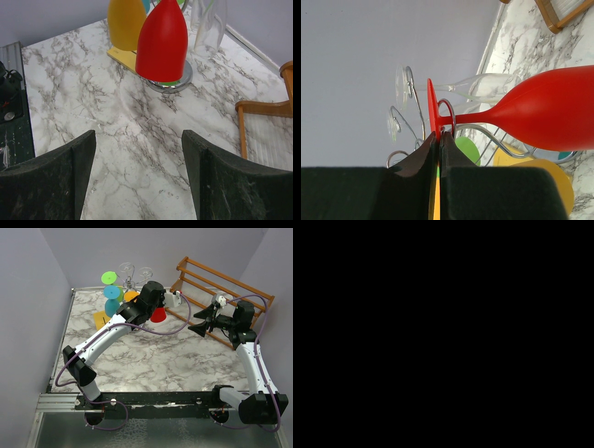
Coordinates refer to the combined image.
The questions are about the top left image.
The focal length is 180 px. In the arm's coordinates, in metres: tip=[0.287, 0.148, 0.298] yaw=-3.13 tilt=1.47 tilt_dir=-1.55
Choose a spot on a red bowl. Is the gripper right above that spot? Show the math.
Red bowl: pixel (162, 41)
Going straight down, the gripper lands at: (152, 192)
Offset right in the image ≈ 0.030 m
Offset up in the image ≈ 0.149 m
Image right, in the arm's axes = (cos(yaw), sin(yaw)) = (cos(-3.13), sin(-3.13)) = (-1.000, -0.012)
Image up, in the arm's axes = (-sin(yaw), cos(yaw)) = (0.012, -1.000)
Move = offset right · image right + offset up · image up = 0.030 · (-1.000, -0.012) + 0.149 · (0.012, -1.000) = (-0.028, -0.149) m
New position = tip + move = (0.287, 0.148) + (-0.028, -0.149) = (0.259, -0.001) m
Length of the move = √((-0.028)² + (-0.149)²) = 0.152 m
Lined up (within 0.02 m)? 0.152 ≥ 0.02, so no
